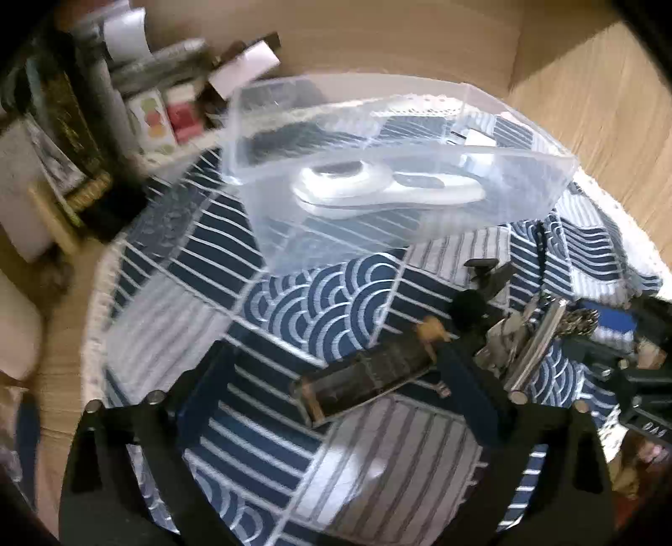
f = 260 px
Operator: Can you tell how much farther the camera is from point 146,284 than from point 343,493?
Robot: Close to 0.058 m.
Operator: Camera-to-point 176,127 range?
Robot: Depth: 0.186 m.
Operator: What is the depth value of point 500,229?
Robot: Roughly 0.173 m from the viewpoint.
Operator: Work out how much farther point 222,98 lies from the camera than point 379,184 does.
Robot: 0.095 m behind.
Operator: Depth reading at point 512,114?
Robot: Around 0.174 m.
